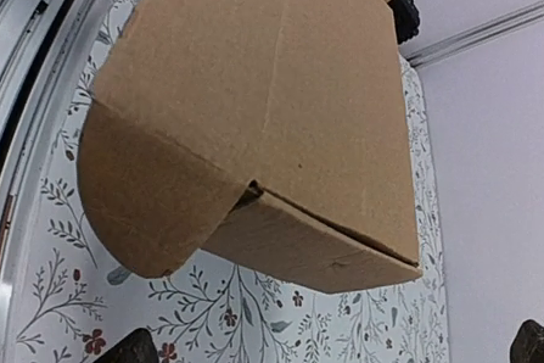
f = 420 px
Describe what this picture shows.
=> A brown cardboard box with a rounded flap sits on a white surface decorated with a botanical print, beside a plain pale surface.
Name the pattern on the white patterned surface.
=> Leafy sprigs and small reddish flowers
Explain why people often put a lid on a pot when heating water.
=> A lid traps heat and steam, so the water boils faster.
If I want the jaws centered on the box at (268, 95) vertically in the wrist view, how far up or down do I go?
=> Up 4.6 centimeters
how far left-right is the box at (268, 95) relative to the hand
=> Left 2.0 centimeters
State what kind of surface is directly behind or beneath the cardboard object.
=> A white surface with a floral print
